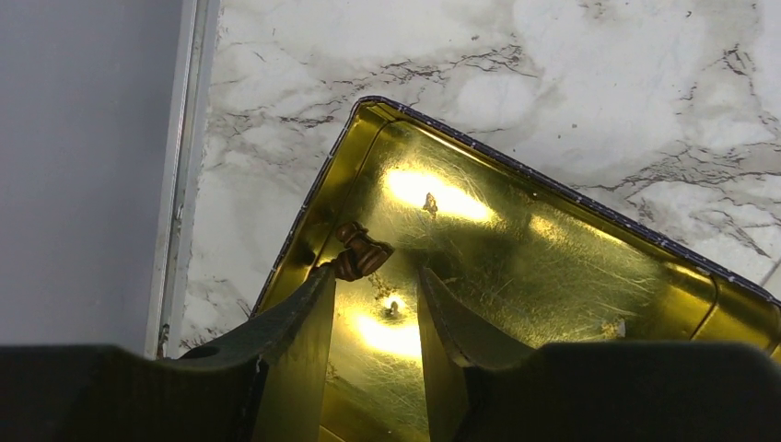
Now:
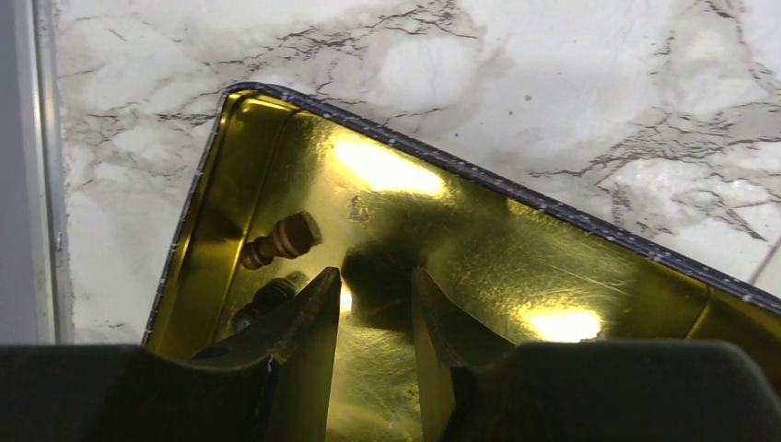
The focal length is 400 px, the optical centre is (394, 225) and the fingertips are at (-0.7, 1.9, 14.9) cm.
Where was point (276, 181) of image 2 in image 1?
[366, 176]
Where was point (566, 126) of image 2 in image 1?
[604, 150]
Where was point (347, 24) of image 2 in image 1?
[436, 60]
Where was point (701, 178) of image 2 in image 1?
[715, 200]
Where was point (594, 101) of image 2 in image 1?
[628, 132]
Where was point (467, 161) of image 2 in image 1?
[525, 165]
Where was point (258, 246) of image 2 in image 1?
[340, 230]
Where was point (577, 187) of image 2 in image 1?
[609, 200]
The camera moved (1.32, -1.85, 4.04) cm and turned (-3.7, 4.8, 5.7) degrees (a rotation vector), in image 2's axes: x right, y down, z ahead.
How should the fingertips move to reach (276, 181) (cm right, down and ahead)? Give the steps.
Same point in image 1: (366, 176)
Lens distortion: small
Without the rotation = (366, 176) rotated by (3.7, -4.8, -5.7) degrees = (325, 154)
Parallax in x = 325 - 276 = 49 px
Pixels from centre = 325 - 394 = -69 px
Depth = (focal length × move right - pixels from centre × move ahead) / parallax = (400 × 1.32 - (-69) × 4.04) / 49 = (528 - (-278.76)) / 49 = 806.76 / 49 = 16.5 cm
Right of the camera = (x - centre x) × depth / focal length = (276 - 394) × 16.5 / 400 = -4.9 cm
Down from the camera = (y - centre y) × depth / focal length = (181 - 225) × 16.5 / 400 = -1.8 cm
From the fingertips = (right, down, depth) - fingertips = (-4.9, -1.8, 16.5) - (-0.7, 1.9, 14.9) = (-4.2, -3.7, 1.6) cm
Between the fingers? no
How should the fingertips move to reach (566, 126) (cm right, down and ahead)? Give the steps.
Same point in image 1: (604, 150)
Lens distortion: small
Without the rotation = (604, 150) rotated by (3.7, -4.8, -5.7) degrees = (556, 108)
Parallax in y = 108 - 126 = -18 px
Pixels from centre = 108 - 225 = -117 px
Depth = (focal length × move down - pixels from centre × move ahead) / parallax = (400 × (-1.85) - (-117) × 4.04) / (-18) = (-740 - (-472.68)) / (-18) = -267.32 / (-18) = 14.9 cm
Right of the camera = (x - centre x) × depth / focal length = (566 - 394) × 14.9 / 400 = 6.4 cm
Down from the camera = (y - centre y) × depth / focal length = (126 - 225) × 14.9 / 400 = -3.7 cm
From the fingertips = (right, down, depth) - fingertips = (6.4, -3.7, 14.9) - (-0.7, 1.9, 14.9) = (7.1, -5.6, 0.0) cm
Between the fingers? no
